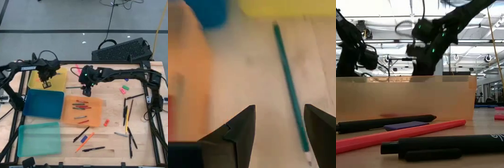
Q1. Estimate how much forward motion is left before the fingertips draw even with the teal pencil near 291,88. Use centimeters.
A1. 7.4

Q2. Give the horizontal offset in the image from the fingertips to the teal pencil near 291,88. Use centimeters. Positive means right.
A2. +2.2

